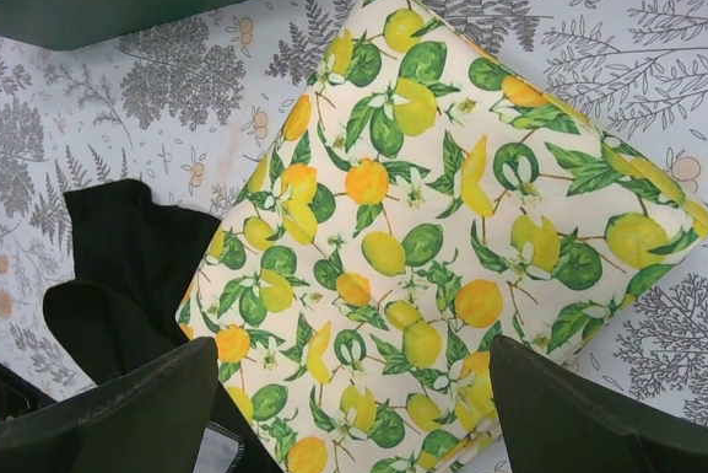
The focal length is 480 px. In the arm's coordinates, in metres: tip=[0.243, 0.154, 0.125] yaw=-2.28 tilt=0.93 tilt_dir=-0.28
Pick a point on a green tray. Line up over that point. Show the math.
Green tray: pixel (53, 16)
Going straight down, the gripper lands at: (446, 317)
Gap right in the image ≈ -0.258 m
Gap up in the image ≈ 0.184 m
Image right, in the arm's axes = (cos(yaw), sin(yaw)) = (cos(-2.28), sin(-2.28)) = (-0.651, -0.759)
Image up, in the arm's axes = (-sin(yaw), cos(yaw)) = (0.759, -0.651)
Move = gap right × image right + gap up × image up = -0.258 × (-0.651, -0.759) + 0.184 × (0.759, -0.651) = (0.308, 0.076) m
New position = tip + move = (0.243, 0.154) + (0.308, 0.076) = (0.551, 0.230) m
Length of the move = √(0.308² + 0.076²) = 0.317 m
Lined up already (within 0.02 m)? 0.317 ≥ 0.02, so no
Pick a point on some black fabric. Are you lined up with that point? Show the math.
Black fabric: pixel (140, 248)
Going straight down, the gripper lands at: (446, 317)
Gap right in the image ≈ -0.217 m
Gap up in the image ≈ 0.033 m
Image right, in the arm's axes = (cos(yaw), sin(yaw)) = (cos(-2.28), sin(-2.28)) = (-0.651, -0.759)
Image up, in the arm's axes = (-sin(yaw), cos(yaw)) = (0.759, -0.651)
Move = gap right × image right + gap up × image up = -0.217 × (-0.651, -0.759) + 0.033 × (0.759, -0.651) = (0.166, 0.143) m
New position = tip + move = (0.243, 0.154) + (0.166, 0.143) = (0.409, 0.297) m
Length of the move = √(0.166² + 0.143²) = 0.219 m
Lined up (within 0.02 m)? 0.219 ≥ 0.02, so no
